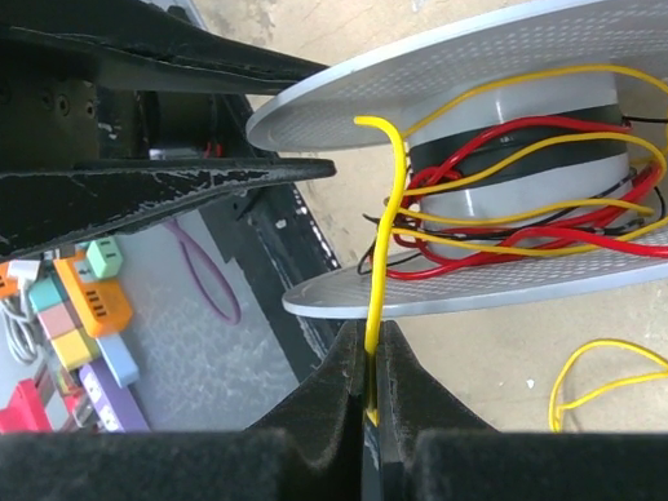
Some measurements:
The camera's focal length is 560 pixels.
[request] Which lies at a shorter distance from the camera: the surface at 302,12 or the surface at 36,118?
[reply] the surface at 36,118
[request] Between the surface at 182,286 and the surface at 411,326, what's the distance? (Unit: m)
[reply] ~0.305 metres
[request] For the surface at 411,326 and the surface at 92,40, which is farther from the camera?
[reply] the surface at 411,326
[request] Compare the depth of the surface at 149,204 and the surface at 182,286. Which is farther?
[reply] the surface at 182,286
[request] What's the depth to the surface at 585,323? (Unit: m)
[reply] ~0.311 metres
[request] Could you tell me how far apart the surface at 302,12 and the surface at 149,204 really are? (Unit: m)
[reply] ~0.329 metres
